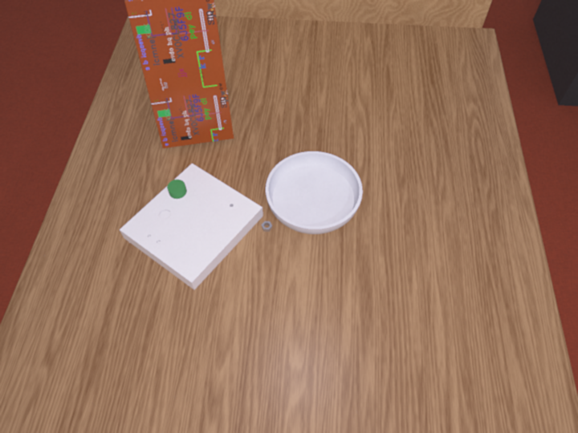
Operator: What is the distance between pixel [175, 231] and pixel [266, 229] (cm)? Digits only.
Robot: 12.2
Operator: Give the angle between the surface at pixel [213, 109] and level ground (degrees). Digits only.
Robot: 75
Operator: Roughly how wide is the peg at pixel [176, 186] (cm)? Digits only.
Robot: 2.5
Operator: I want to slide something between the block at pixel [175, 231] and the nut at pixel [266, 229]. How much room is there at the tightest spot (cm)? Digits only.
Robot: 1.0
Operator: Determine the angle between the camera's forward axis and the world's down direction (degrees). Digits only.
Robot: 33
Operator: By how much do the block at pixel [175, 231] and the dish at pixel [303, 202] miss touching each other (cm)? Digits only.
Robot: 1.0
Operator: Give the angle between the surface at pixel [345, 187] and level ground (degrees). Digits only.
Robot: 1
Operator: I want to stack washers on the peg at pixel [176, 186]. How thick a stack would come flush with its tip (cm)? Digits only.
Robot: 1.2
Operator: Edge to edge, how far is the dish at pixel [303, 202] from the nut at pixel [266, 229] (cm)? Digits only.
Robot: 1.0
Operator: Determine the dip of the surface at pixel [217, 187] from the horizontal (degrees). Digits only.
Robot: 0
